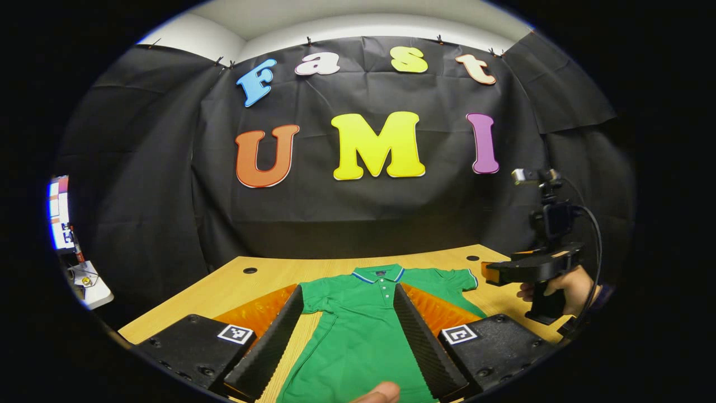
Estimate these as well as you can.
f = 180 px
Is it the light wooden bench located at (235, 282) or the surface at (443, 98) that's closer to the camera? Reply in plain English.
The nearer to the camera, of the light wooden bench located at (235, 282) and the surface at (443, 98), is the light wooden bench located at (235, 282).
